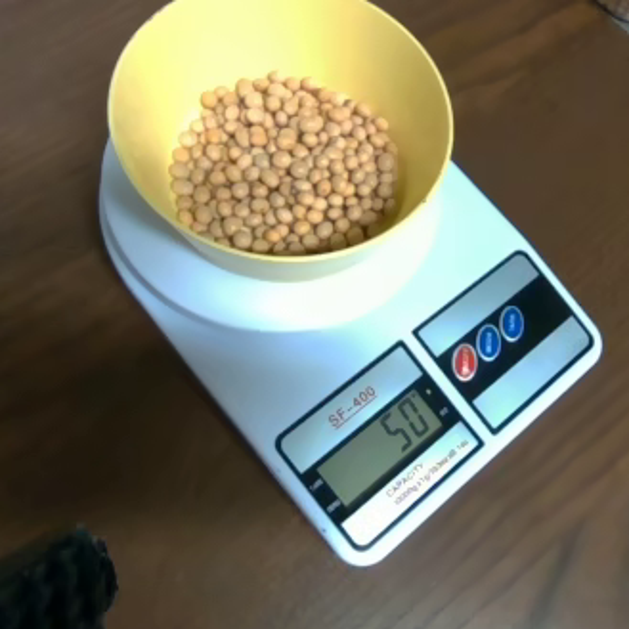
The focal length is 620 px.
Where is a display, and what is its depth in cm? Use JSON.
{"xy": [389, 440], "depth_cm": 25.1}
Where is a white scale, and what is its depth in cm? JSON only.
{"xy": [379, 369], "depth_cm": 25.7}
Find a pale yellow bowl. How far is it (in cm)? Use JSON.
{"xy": [211, 41], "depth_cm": 24.3}
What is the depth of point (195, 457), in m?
0.255
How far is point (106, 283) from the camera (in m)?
0.275
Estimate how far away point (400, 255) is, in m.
0.261
